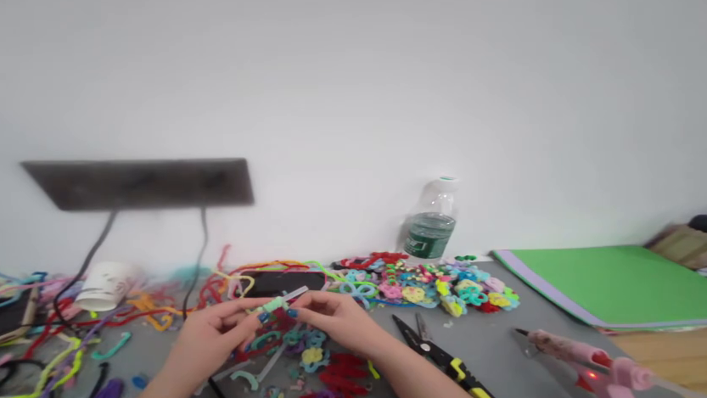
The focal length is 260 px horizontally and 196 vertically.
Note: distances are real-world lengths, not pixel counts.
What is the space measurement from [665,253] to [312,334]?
0.738m

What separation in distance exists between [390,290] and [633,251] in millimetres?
597

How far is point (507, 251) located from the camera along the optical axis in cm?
54.3

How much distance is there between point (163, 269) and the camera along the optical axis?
1.259ft

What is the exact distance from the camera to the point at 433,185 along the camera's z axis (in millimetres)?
414

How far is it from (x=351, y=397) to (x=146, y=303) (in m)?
0.319

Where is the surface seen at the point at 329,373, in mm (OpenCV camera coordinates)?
(-25, 261, 254)

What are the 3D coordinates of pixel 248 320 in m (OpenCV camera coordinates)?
(-0.104, 0.161, 0.228)

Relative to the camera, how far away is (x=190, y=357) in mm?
188

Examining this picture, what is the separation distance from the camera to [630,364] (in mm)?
239

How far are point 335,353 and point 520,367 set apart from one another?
22.3cm

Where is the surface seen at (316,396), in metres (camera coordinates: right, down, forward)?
(-0.034, 0.263, 0.218)

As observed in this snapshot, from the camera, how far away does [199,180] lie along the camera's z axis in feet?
1.067

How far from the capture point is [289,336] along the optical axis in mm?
286

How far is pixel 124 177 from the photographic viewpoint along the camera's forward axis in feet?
0.953

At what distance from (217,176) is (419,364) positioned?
1.183 ft

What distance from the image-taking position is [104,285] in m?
0.314
